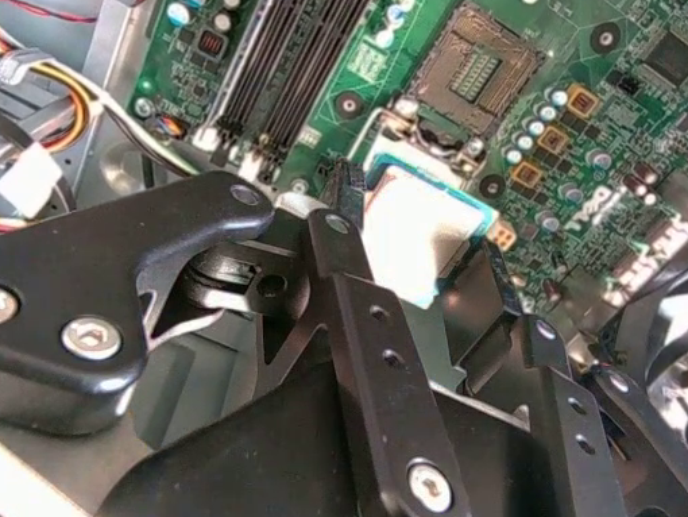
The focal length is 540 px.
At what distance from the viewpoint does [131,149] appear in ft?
0.82

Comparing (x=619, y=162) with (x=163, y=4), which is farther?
(x=619, y=162)

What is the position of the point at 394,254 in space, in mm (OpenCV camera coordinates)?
(14, -1, 152)

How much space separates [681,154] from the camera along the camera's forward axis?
0.23 meters

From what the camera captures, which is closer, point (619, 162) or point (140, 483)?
point (140, 483)

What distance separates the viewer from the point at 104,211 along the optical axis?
3.47 inches

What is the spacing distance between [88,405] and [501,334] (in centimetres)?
9.1

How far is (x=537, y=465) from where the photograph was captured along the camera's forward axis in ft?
0.28

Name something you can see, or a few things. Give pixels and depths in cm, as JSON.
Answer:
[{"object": "nearby motherboard socket", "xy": [475, 70], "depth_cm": 21.4}]

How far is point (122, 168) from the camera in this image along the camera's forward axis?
253 millimetres

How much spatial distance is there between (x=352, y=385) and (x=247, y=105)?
0.552 feet

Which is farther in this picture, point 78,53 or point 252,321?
point 252,321

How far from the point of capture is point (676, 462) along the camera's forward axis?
100mm

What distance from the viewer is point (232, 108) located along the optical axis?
21.7 cm

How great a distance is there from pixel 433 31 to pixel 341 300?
157 millimetres

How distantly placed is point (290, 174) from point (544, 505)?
18.8cm

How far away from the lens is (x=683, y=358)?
18.8cm

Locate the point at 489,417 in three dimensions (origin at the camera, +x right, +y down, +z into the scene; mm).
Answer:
(25, 27, 90)
